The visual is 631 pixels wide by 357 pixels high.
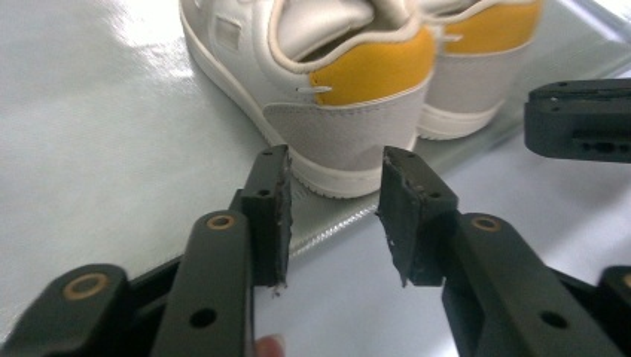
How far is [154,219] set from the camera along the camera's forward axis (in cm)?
13.5

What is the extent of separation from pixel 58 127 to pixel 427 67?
164 millimetres

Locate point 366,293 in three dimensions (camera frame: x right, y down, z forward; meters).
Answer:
(0.021, 0.047, 0.131)

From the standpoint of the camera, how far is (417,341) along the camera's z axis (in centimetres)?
12.5

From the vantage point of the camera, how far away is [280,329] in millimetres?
122

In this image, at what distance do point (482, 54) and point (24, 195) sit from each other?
0.648ft

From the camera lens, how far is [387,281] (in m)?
0.13

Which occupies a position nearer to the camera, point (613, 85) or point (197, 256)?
point (197, 256)

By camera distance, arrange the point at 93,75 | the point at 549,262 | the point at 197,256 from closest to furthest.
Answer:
the point at 197,256, the point at 549,262, the point at 93,75

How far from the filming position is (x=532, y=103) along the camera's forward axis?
139 millimetres

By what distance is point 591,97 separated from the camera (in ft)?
0.42

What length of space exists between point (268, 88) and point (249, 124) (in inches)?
1.65

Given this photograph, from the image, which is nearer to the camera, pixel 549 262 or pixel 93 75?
pixel 549 262

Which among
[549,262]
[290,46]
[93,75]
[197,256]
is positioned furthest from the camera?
[93,75]

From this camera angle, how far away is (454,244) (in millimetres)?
68

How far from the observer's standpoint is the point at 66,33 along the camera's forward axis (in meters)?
0.18

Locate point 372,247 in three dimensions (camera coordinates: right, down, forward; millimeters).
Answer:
(25, 30, 140)

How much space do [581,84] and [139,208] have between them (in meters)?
0.20

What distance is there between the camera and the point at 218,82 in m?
0.16

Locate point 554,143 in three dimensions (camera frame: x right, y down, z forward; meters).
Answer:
(0.099, -0.015, 0.133)

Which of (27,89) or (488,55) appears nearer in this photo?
(488,55)
